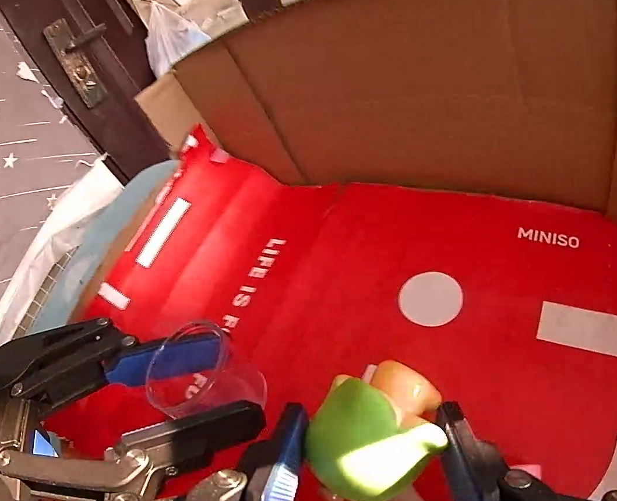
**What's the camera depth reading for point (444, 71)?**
15.0 centimetres.

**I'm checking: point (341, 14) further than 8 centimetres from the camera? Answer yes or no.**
Yes.

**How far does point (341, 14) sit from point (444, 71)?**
5.8 centimetres.

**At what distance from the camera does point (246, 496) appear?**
6.8 centimetres.

